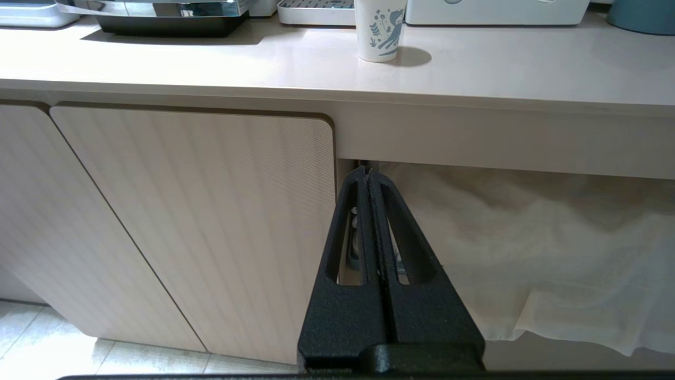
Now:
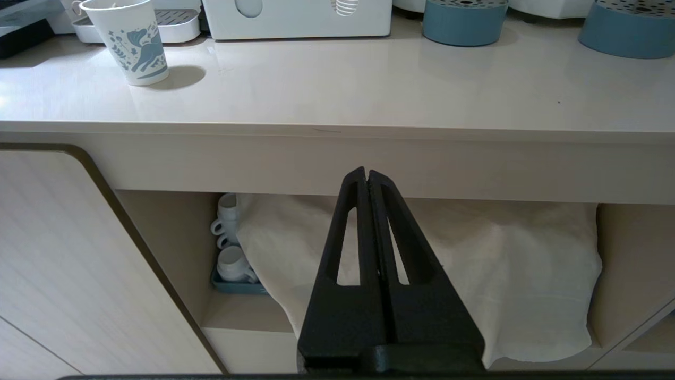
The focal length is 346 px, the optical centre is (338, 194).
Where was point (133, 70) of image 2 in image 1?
[379, 47]
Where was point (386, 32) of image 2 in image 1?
[579, 20]
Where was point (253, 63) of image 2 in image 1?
[467, 46]
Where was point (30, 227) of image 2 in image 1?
[243, 192]
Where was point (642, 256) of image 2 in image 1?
out of view
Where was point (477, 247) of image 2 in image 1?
[634, 234]
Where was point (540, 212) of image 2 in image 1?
out of view
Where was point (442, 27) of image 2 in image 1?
[643, 16]
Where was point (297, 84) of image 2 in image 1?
[529, 65]
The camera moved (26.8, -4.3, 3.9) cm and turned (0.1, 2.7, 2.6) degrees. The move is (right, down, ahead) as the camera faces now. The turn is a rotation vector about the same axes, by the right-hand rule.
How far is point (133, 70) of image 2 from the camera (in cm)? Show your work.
Match in image 1: (379, 47)
Lens distortion: small
Without the rotation = (379, 47) rotated by (-0.1, -2.7, -2.6) degrees = (356, 47)
Parallax in x = 356 - 133 = 223 px
Pixels from centre = 356 - 338 = 18 px
Depth = (focal length * move right - pixels from centre * move ahead) / parallax = (346 * 26.8 - 18 * 3.9) / 223 = (9272.8 - 70.2) / 223 = 9202.6 / 223 = 41.3 cm
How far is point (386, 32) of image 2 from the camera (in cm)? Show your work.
Match in image 1: (579, 20)
Lens distortion: small
Without the rotation = (579, 20) rotated by (-0.1, -2.7, -2.6) degrees = (548, 16)
Parallax in x = 548 - 386 = 162 px
Pixels from centre = 548 - 338 = 210 px
Depth = (focal length * move right - pixels from centre * move ahead) / parallax = (346 * 26.8 - 210 * 3.9) / 162 = (9272.8 - 819) / 162 = 8453.8 / 162 = 52.2 cm
